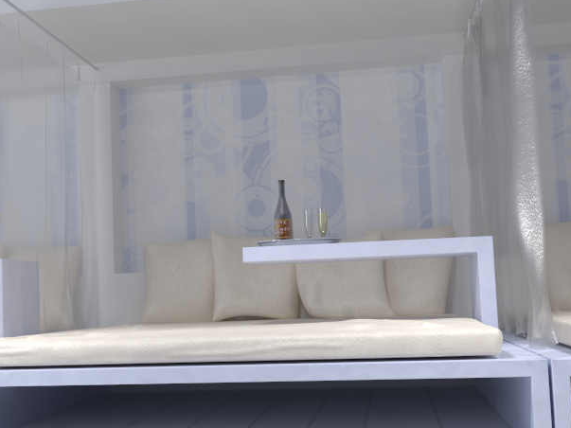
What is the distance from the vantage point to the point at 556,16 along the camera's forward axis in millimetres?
4698

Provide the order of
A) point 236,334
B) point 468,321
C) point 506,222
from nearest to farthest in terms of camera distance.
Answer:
point 236,334 → point 468,321 → point 506,222

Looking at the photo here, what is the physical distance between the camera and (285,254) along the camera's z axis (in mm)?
3668

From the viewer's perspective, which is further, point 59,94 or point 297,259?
point 59,94

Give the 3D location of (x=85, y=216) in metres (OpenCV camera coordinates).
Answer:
(-1.16, 0.01, 4.82)

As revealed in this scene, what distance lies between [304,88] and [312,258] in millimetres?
1808

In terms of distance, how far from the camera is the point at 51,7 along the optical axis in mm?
4147

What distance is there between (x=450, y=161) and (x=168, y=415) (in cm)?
216

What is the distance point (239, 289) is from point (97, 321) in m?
0.89

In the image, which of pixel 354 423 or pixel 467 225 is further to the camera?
pixel 467 225

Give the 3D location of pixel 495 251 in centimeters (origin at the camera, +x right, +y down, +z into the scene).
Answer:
(90, 16, 367)

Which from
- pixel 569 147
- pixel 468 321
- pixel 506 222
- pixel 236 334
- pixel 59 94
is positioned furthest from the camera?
pixel 569 147

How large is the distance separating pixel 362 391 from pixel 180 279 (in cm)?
120

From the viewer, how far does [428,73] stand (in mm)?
5091

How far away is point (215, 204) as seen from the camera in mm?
5180

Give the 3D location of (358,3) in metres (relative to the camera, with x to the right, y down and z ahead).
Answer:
(0.37, -1.07, 4.31)

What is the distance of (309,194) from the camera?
511 cm

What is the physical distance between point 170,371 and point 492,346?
1.08m

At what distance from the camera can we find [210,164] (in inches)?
205

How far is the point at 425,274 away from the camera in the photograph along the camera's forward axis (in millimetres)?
4667

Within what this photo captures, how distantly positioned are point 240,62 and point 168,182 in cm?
87

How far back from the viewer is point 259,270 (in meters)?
4.78

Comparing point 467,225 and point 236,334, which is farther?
point 467,225
